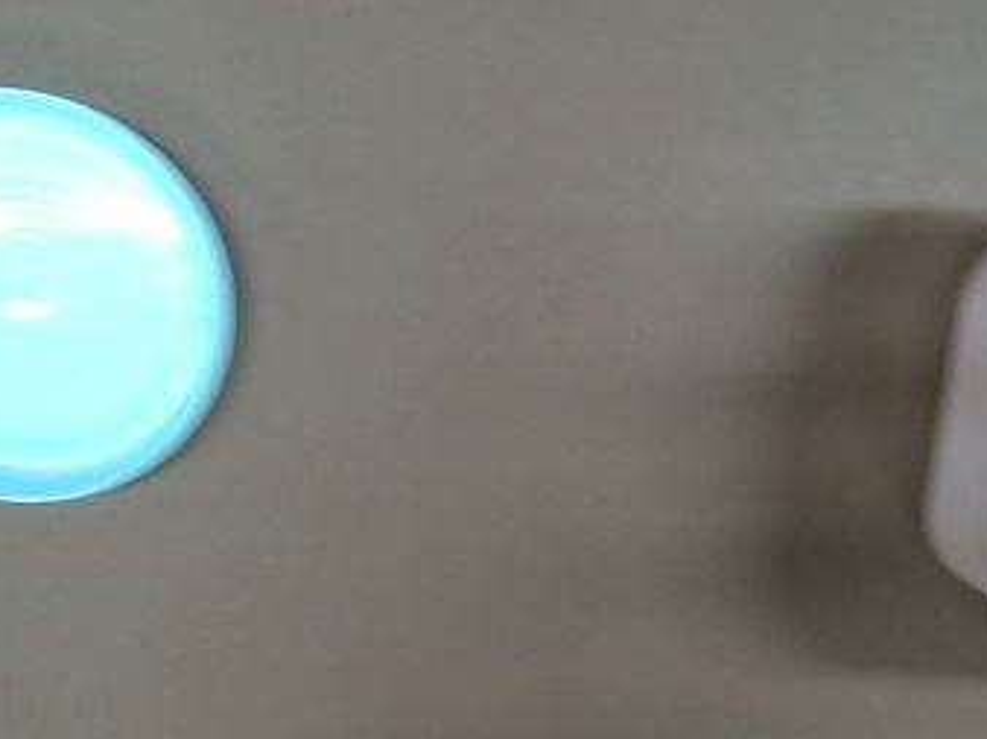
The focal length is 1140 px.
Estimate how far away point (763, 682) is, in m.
0.636
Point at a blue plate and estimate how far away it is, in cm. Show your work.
Pixel: (10, 281)
Opposite edges: (8, 89), (8, 500)
Size in pixels = 500 - 89 = 411 px
Actual size: about 18.5 cm
Distance from the camera = focal length * actual size / size in pixels = 1140 * 18.5 / 411 = 51.3 cm
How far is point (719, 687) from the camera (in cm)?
63.2
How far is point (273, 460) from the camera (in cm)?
56.4
